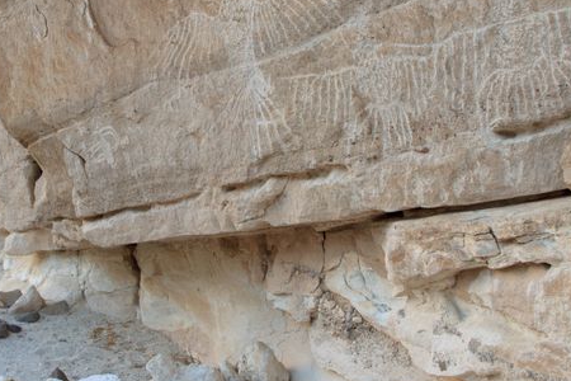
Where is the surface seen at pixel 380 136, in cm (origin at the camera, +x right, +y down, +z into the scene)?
(36, -21, 275)

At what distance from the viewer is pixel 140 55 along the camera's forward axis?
3.54 metres

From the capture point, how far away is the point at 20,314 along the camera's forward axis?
4.67 metres

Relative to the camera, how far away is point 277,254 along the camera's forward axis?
12.2 ft

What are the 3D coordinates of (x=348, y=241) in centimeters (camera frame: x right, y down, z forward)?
(29, 24, 333)

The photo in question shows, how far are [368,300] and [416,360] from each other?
0.41 meters

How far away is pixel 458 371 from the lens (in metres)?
2.60

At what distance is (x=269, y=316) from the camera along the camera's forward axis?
151 inches

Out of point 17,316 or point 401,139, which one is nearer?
point 401,139

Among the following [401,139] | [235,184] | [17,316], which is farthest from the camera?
[17,316]

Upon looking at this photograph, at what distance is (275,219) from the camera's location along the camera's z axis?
3117mm

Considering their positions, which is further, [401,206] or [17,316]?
[17,316]

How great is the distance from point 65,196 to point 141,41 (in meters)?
1.25

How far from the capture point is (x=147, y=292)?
15.4ft

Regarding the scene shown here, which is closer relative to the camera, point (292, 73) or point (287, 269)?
point (292, 73)

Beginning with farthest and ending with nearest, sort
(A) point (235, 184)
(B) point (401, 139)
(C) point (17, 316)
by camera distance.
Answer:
(C) point (17, 316) > (A) point (235, 184) > (B) point (401, 139)

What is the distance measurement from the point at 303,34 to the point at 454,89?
0.72 m

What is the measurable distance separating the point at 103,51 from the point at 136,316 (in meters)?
1.96

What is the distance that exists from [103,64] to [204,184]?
937mm

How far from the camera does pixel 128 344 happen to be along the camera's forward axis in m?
4.43

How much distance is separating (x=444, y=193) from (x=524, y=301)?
1.48 feet

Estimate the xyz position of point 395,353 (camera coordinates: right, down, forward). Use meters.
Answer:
(0.47, 0.71, 3.11)

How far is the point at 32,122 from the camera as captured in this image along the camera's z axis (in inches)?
163
